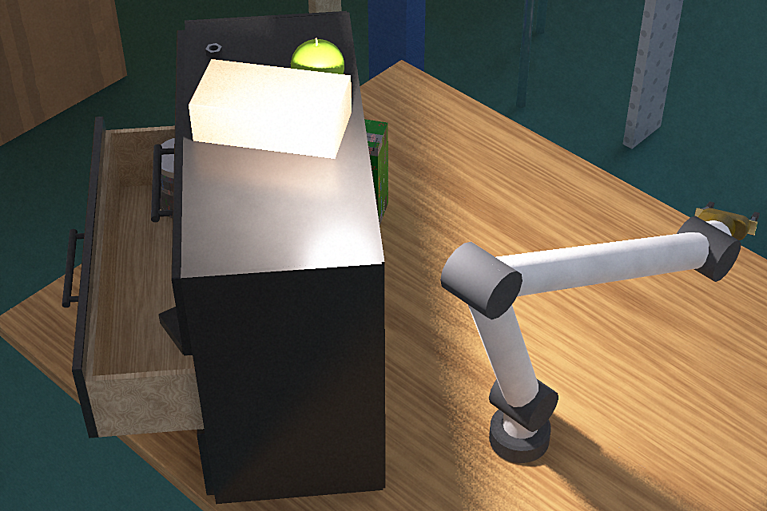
Camera-wise, the surface at (518, 94) or the surface at (514, 339), which is closer? Answer: the surface at (514, 339)
How far off is the nut located at (213, 50) from the surface at (32, 486)? Answer: about 4.8 ft
What's the range from the camera to the box located at (271, 108)? Answer: about 5.3 ft
Estimate the true distance between the surface at (730, 258) and the box located at (271, 108). Answer: about 2.1 ft
What's the depth of the nut located at (213, 50) in this frame? Answer: about 5.8 ft
How much is the distance from the surface at (514, 339) to the surface at (488, 500)? Answer: about 0.9 ft
